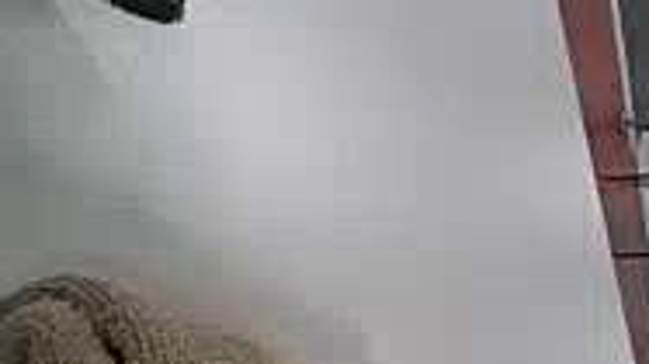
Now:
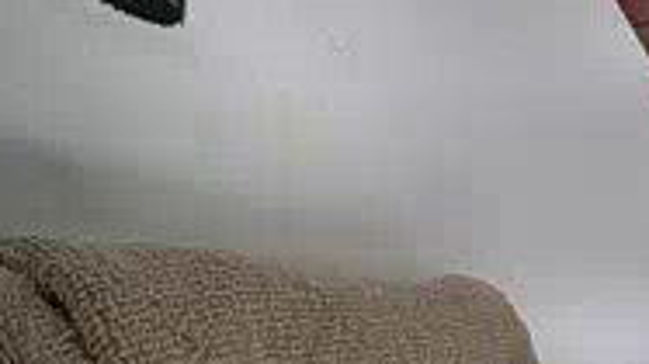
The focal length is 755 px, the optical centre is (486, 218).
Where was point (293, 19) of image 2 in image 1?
[331, 161]
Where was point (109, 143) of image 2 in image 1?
[128, 259]
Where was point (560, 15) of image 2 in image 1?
[551, 194]
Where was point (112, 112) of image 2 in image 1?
[142, 228]
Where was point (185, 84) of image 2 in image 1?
[217, 210]
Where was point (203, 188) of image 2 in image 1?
[198, 318]
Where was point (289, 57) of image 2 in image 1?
[317, 198]
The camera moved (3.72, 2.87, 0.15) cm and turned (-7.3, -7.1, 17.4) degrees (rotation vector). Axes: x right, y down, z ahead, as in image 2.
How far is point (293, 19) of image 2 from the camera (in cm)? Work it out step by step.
Same point in image 1: (331, 161)
Lens distortion: small
Corrected for the turn = (331, 161) rotated by (7.3, 7.1, -17.4) degrees = (399, 101)
Disparity in x = 399 - 293 = 106 px
Pixels from centre = 399 - 486 = -87 px
Depth = (focal length × move right - pixels from centre × move ahead) / disparity = (755 × 3.72 - (-87) × 0.15) / 106 = (2808.6 - (-13.05)) / 106 = 2821.65 / 106 = 26.6 cm
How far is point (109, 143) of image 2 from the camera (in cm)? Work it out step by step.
Same point in image 1: (128, 259)
Lens distortion: small
Corrected for the turn = (128, 259) rotated by (7.3, 7.1, -17.4) degrees = (250, 250)
Disparity in x = 250 - 109 = 141 px
Pixels from centre = 250 - 486 = -236 px
Depth = (focal length × move right - pixels from centre × move ahead) / disparity = (755 × 3.72 - (-236) × 0.15) / 141 = (2808.6 - (-35.4)) / 141 = 2844 / 141 = 20.2 cm
